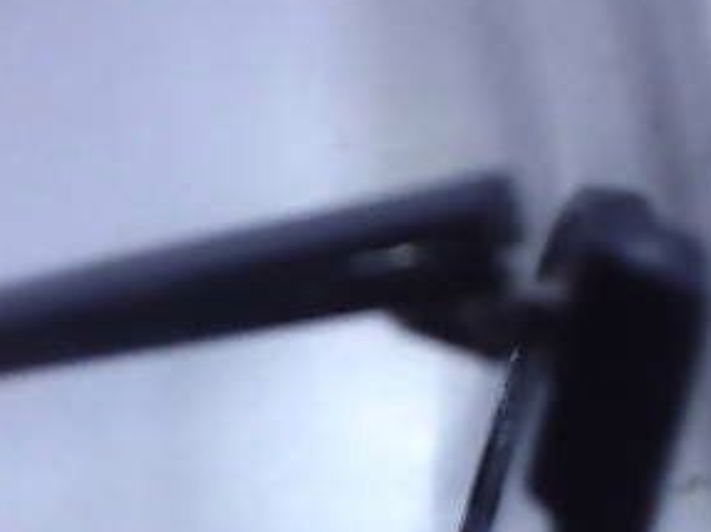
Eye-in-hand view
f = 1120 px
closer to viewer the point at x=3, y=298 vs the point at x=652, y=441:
the point at x=652, y=441
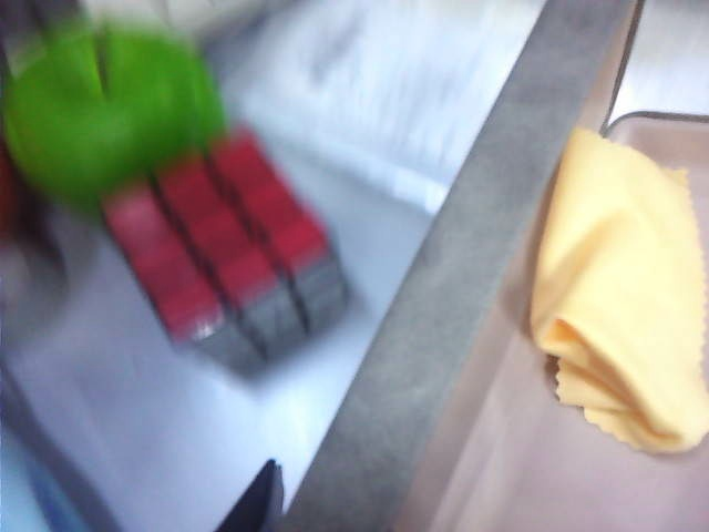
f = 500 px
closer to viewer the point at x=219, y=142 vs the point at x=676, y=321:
the point at x=676, y=321
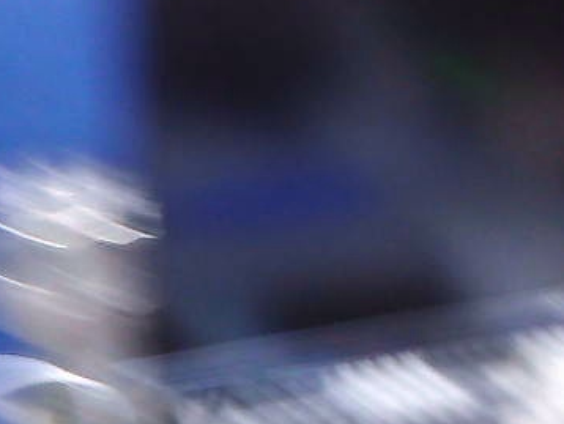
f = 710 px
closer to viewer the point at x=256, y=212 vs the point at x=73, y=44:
the point at x=256, y=212
